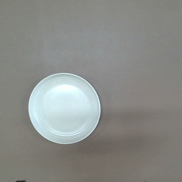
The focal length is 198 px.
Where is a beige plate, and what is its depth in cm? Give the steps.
Location: (64, 108)
Edge pixels: (28, 108), (100, 108)
Size in the image = 100 - 28 = 72 px
True size ≈ 20.0 cm
Distance from the camera = focal length × true size / size in the image = 198 × 20.0 / 72 = 55.0 cm
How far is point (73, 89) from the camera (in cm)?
55.5
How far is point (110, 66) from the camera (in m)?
0.55
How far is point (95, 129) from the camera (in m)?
0.58
